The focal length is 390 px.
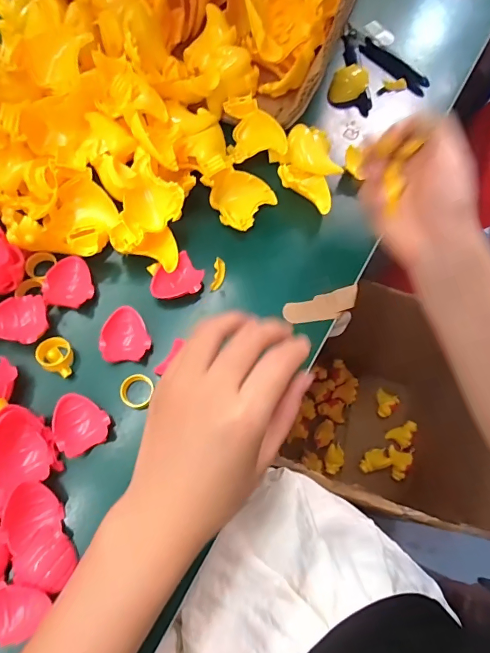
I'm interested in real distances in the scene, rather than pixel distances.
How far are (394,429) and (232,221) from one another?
2.786 ft

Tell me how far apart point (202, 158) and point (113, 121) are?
8.0 cm

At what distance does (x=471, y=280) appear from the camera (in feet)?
0.91

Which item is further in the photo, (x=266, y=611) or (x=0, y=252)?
(x=266, y=611)

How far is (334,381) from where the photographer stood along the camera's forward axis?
103.3 cm

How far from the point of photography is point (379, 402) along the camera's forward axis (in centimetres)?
103.3

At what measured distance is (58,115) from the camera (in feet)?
1.10

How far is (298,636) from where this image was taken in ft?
1.04

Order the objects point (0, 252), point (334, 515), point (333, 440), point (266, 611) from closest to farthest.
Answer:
point (0, 252) → point (266, 611) → point (334, 515) → point (333, 440)

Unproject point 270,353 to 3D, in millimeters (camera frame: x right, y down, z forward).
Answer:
(13, 14, 206)

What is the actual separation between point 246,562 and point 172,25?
1.750 feet

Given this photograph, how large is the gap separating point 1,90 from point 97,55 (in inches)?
3.38

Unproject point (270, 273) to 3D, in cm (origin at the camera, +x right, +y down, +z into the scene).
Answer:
(2.4, -5.0, 37.7)

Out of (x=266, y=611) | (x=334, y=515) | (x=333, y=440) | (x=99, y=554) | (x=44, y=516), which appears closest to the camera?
(x=99, y=554)

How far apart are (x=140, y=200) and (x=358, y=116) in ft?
0.86

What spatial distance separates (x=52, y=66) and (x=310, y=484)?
514 millimetres

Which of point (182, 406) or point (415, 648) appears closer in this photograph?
point (182, 406)

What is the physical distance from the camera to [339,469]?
3.183 ft

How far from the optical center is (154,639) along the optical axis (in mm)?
259

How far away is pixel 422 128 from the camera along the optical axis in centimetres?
29.7

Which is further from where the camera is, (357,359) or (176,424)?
(357,359)

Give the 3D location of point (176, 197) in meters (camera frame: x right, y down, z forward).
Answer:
(-0.057, -0.107, 0.327)

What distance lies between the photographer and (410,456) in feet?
3.23
